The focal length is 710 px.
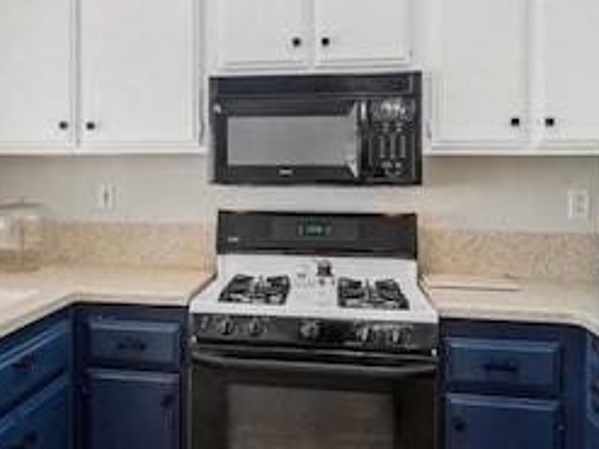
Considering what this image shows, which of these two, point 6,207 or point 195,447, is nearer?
point 195,447

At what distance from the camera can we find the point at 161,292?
8.04 ft

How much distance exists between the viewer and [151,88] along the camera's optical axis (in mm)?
2760

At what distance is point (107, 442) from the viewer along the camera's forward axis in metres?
2.43

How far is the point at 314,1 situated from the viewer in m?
2.71

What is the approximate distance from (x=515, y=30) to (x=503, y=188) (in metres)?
0.65

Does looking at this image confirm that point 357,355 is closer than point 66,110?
Yes

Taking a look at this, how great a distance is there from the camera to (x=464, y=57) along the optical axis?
8.88 ft

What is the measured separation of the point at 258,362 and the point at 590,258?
145cm

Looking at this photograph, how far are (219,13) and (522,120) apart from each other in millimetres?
1188

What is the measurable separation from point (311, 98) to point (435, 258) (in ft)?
2.87

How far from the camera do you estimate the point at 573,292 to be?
2.71 meters

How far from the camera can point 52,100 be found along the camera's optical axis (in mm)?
2779

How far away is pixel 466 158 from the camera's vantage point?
302cm

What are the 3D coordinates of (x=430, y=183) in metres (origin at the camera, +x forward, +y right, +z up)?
(3.04, 0.51, 0.18)

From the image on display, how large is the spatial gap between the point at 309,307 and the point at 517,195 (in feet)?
3.73

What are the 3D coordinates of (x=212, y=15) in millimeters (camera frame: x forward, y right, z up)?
(2749, -354, 824)

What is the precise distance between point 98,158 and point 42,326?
1078 mm

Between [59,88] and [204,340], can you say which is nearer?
[204,340]

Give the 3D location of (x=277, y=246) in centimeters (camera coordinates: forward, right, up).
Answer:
(292, -11, -8)

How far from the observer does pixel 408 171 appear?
267 centimetres
